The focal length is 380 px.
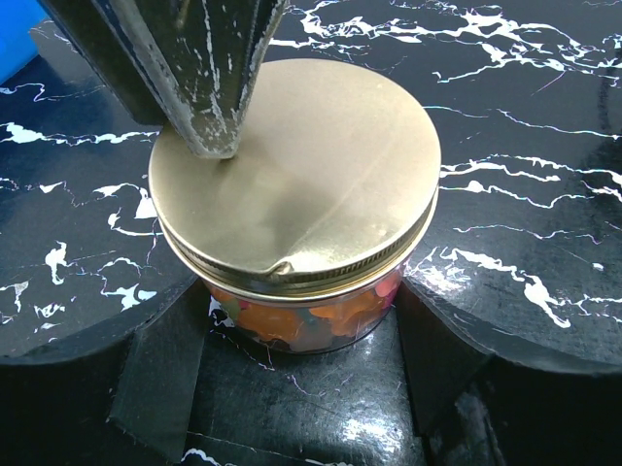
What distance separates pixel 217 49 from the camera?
0.08 m

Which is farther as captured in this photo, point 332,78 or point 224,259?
point 332,78

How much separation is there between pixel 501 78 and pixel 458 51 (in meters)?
0.03

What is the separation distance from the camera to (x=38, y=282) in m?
0.17

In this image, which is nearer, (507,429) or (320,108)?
(507,429)

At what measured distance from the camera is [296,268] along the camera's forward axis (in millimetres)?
86

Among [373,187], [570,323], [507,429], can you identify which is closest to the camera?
[507,429]

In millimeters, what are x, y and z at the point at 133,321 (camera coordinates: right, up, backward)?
(-43, -21, -91)

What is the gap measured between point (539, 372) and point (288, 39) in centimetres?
25.6

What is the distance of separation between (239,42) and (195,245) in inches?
1.89

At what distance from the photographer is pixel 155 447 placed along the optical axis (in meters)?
0.10

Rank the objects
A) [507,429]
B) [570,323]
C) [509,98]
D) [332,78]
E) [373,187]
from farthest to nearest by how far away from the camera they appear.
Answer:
1. [509,98]
2. [570,323]
3. [332,78]
4. [373,187]
5. [507,429]

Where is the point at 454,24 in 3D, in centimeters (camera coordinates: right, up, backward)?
(9.6, 14.3, -25.3)

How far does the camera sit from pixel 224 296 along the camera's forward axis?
0.11m

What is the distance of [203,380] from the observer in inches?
5.54

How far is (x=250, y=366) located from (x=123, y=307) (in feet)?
0.20

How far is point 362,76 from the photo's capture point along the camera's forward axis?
0.12m

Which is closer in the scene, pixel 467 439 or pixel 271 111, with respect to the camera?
pixel 467 439

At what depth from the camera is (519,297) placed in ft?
0.49

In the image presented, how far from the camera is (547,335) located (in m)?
0.14

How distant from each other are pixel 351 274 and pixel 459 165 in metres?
0.12

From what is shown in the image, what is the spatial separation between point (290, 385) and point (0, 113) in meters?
0.25

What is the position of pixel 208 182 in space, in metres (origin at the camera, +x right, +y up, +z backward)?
(-0.028, 0.015, -0.101)
